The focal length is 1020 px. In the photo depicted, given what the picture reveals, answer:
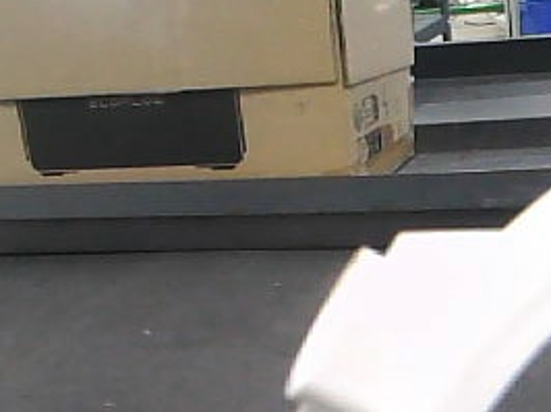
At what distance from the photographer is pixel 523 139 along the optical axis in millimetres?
1156

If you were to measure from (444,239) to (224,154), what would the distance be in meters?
0.935

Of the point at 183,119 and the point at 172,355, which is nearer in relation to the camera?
the point at 172,355

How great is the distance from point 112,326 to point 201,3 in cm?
31.3

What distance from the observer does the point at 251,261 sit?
1.016 meters

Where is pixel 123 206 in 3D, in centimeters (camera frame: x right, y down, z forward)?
(-15.2, 0.1, 105.9)

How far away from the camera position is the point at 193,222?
3.443 ft

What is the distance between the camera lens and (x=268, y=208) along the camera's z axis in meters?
1.008

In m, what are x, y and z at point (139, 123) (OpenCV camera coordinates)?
(-0.133, -0.082, 1.051)

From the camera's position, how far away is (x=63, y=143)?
1.087 m

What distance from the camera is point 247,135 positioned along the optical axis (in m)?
1.017

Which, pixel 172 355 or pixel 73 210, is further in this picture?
pixel 73 210

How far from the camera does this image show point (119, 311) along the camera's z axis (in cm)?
96.3

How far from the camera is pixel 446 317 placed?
9.1cm

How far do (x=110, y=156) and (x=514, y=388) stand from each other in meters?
0.523

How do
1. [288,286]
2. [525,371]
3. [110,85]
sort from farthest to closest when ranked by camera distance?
[110,85] → [288,286] → [525,371]

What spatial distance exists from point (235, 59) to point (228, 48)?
11 mm

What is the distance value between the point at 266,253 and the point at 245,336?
0.572ft

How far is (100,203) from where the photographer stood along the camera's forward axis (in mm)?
1067

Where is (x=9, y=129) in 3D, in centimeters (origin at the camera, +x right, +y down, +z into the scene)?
(-27.1, -7.7, 110.3)

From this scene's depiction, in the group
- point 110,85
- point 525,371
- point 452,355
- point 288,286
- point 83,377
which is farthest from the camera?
point 110,85

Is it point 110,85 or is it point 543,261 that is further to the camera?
point 110,85
